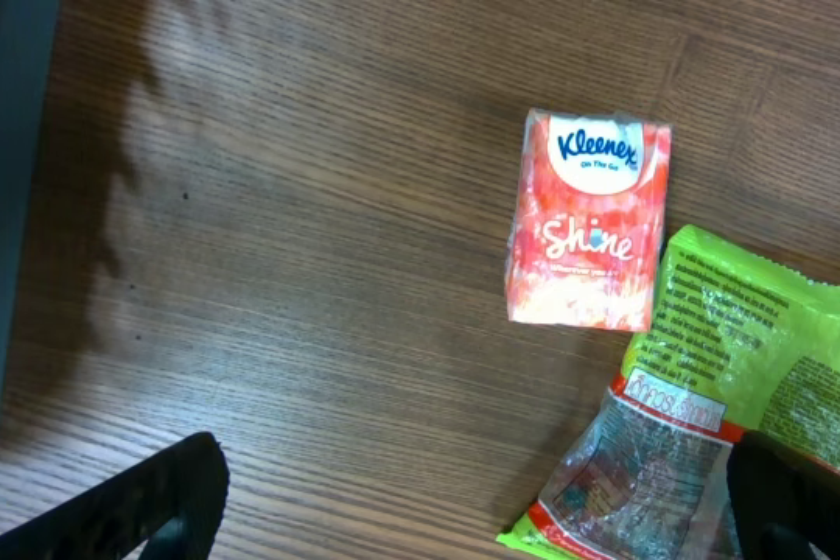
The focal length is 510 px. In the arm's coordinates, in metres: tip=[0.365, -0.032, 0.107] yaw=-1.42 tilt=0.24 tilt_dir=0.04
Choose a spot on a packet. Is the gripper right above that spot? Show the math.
Packet: at (595, 165)
Spot straight below the gripper: (469, 299)
Offset right in the picture ≈ 0.042 m
Offset up in the picture ≈ 0.055 m
Picture right, in the arm's axes = (cos(yaw), sin(yaw)) = (cos(-1.42), sin(-1.42)) = (0.150, -0.989)
Picture up, in the arm's axes = (-sin(yaw), cos(yaw)) = (0.989, 0.150)
Move = offset right × picture right + offset up × picture up = 0.042 × (0.150, -0.989) + 0.055 × (0.989, 0.150) = (0.061, -0.033) m
New position = tip + move = (0.365, -0.032) + (0.061, -0.033) = (0.426, -0.065) m
Length of the move = √(0.061² + (-0.033)²) = 0.069 m
Lined up (within 0.02 m)? 0.069 ≥ 0.02, so no
